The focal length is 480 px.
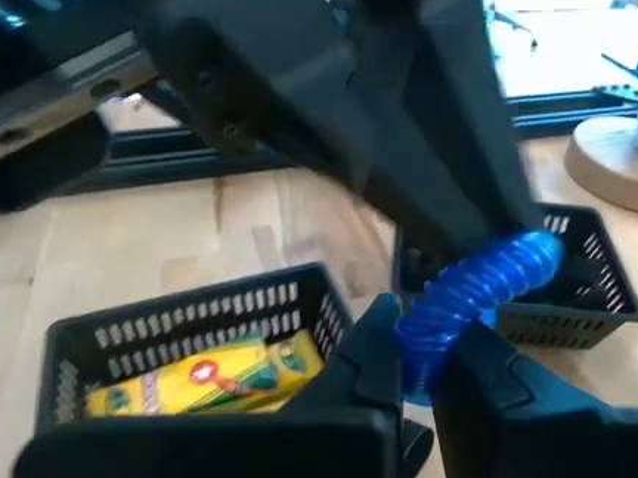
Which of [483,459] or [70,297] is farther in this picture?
[70,297]

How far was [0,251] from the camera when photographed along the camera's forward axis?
0.398 metres

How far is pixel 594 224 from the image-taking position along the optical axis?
13.28 inches

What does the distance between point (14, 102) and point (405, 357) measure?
0.087 meters

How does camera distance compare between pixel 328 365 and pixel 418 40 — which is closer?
pixel 328 365

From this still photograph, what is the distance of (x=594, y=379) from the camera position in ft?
0.974

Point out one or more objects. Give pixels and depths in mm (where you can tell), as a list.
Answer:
- coil (424, 329): 81 mm
- band (491, 276)
- black basket (188, 317): 294 mm

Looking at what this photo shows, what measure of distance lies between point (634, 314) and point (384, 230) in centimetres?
20.4

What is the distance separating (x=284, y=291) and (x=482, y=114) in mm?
228

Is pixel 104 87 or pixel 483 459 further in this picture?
pixel 104 87

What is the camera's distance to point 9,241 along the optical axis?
406mm

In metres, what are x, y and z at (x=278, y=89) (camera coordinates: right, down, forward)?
(-0.007, -0.027, 0.086)

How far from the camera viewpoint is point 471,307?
0.267 feet

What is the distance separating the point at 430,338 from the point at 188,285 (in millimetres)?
311

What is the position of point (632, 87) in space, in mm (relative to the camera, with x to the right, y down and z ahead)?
(429, -207, 601)

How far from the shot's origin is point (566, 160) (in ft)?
1.592

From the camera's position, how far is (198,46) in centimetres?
8.3

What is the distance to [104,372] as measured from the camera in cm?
29.1
